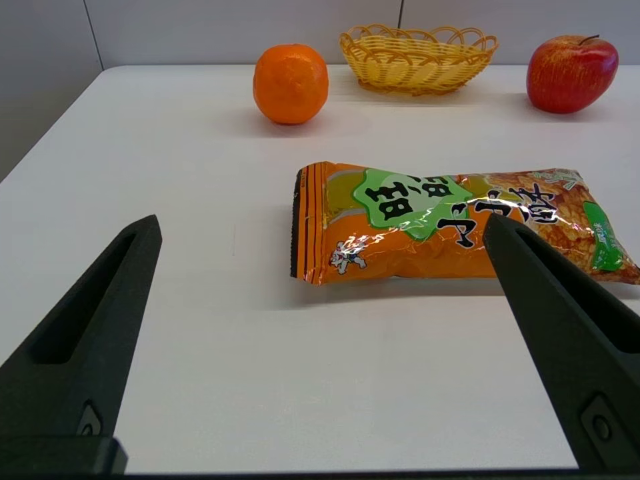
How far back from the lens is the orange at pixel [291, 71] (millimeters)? 400
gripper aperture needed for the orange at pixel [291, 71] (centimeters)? 7.3
